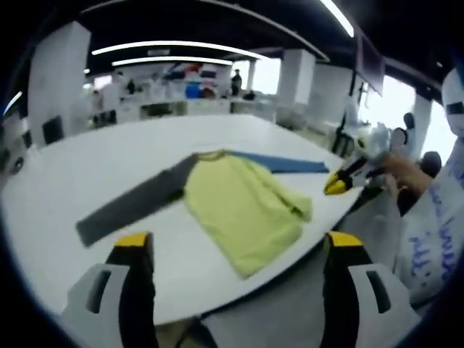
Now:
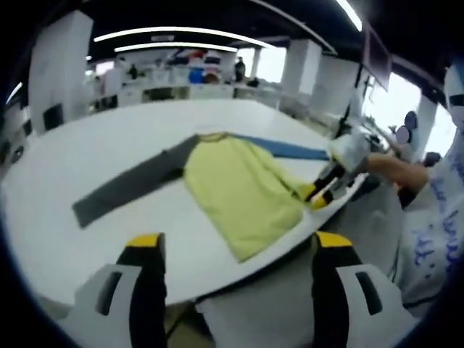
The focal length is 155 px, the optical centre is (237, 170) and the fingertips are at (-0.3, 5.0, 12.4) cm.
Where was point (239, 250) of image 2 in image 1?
[241, 268]
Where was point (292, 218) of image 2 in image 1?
[292, 235]
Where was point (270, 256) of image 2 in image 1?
[271, 272]
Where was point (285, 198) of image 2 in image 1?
[284, 215]
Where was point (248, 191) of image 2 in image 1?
[248, 209]
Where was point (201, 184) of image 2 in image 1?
[201, 204]
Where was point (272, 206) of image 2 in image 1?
[272, 224]
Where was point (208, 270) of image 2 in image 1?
[212, 287]
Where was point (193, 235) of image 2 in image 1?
[195, 255]
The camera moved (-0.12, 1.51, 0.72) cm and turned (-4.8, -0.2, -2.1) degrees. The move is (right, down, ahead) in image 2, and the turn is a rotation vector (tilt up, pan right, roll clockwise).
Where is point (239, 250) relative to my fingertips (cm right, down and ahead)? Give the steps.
In image 1: (241, 268)
Lens distortion: too large to triangulate
Estimated depth ≈ 23.1 cm
Right of the camera ≈ 0.3 cm
Down from the camera ≈ 13.3 cm
From the fingertips = (right, down, depth) − fingertips = (0.3, 13.3, 23.1) − (-0.3, 5.0, 12.4) = (0.6, 8.3, 10.7) cm
Is that point where the fingertips would close? no
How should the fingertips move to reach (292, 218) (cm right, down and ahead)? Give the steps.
In image 1: (292, 235)
Lens distortion: too large to triangulate
Estimated depth ≈ 29.7 cm
Right of the camera ≈ 11.5 cm
Down from the camera ≈ 10.1 cm
From the fingertips = (right, down, depth) − fingertips = (11.5, 10.1, 29.7) − (-0.3, 5.0, 12.4) = (11.8, 5.1, 17.3) cm
Is that point where the fingertips would close? no
